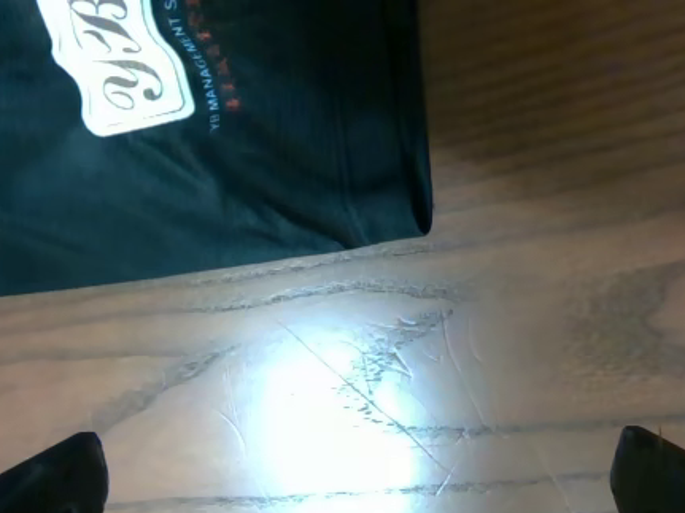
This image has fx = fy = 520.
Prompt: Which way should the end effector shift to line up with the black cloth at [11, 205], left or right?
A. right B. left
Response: B.

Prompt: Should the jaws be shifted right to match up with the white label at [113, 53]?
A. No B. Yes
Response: A.

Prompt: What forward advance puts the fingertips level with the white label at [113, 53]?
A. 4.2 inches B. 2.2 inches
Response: A.

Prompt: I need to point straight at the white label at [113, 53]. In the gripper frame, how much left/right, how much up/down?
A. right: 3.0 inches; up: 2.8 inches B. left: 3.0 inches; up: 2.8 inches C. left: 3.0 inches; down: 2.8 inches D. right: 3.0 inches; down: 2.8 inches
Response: B.

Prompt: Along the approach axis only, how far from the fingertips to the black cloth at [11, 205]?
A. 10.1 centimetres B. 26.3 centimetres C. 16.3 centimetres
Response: A.

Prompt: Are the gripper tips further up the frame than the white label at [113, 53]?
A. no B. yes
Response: A.

